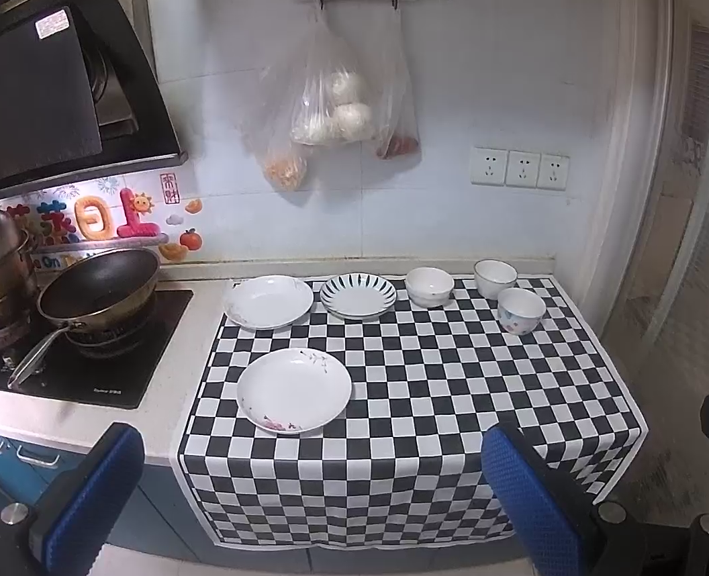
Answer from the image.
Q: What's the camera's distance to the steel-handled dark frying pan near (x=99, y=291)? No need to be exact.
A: 796mm
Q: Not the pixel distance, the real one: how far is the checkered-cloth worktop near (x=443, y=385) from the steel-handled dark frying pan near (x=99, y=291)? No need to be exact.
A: 748mm
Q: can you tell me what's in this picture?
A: it's a kitchen counter with plates and bowls set out on a checkered cloth, a pan on a cooktop to the left, and plastic bags hanging on the wall.
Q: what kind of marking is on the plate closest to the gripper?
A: a pinkish floral design
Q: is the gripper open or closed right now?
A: the gripper is open, with its two blue-padded fingers spread wide apart.
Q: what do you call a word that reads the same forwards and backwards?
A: it's called a palindrome.
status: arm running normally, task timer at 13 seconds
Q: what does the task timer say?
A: the task timer is at 13 seconds.
